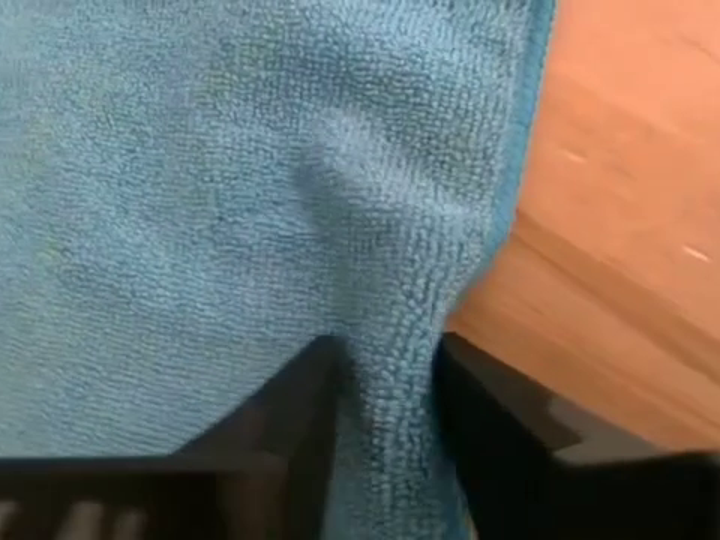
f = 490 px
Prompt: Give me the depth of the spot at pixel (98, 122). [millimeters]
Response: About 119 mm

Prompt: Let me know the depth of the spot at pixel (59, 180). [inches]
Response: About 4.6 in

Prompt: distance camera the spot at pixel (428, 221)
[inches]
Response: About 3.8 in

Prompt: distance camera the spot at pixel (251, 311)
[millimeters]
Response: About 104 mm

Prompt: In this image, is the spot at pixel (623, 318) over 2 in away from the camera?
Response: Yep

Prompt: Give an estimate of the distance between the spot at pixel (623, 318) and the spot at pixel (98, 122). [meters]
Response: About 0.127 m

